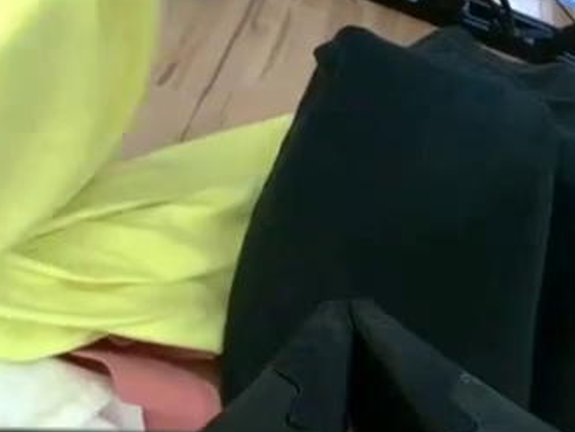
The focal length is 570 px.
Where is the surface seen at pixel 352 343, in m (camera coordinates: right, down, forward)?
(0.010, 0.020, 0.086)

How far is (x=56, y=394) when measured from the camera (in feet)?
0.968

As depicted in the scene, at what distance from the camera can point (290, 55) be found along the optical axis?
23.55 inches

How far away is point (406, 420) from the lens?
0.217 ft

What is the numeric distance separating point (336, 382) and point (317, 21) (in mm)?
621

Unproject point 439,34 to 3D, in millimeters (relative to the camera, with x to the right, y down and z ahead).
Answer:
(167, -200, 623)

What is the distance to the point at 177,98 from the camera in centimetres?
52.5

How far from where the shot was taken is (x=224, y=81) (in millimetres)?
552

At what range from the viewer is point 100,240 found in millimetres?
316

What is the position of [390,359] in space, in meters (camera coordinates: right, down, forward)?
(0.014, 0.020, 0.076)

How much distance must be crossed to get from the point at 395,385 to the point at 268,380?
0.052 ft

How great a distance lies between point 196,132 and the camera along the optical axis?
508 mm

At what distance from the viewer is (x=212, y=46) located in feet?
1.894

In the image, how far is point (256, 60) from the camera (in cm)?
58.1
